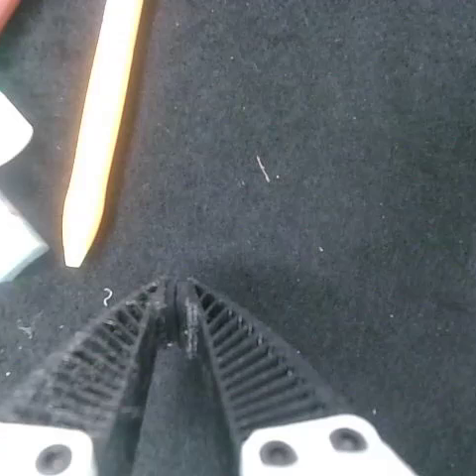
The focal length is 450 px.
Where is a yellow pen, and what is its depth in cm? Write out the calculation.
Location: (105, 119)
Opposite edges: (79, 128), (120, 136)
Apparent span = sqrt((120 - 79)**2 + (136 - 128)**2) = 42 px
True span ~ 1.2 cm
Depth = focal length * true span / apparent span = 450 * 1.2 / 42 = 12.9 cm
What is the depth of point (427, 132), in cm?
15.9
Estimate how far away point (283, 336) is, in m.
0.146
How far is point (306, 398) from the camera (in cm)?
8.8
